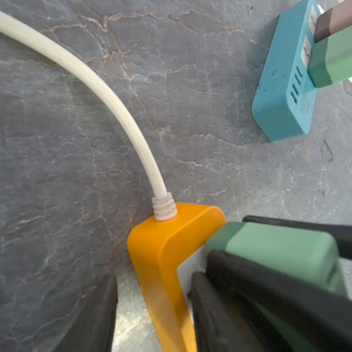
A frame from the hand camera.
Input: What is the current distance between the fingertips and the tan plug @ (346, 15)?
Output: The gap is 0.289 m.
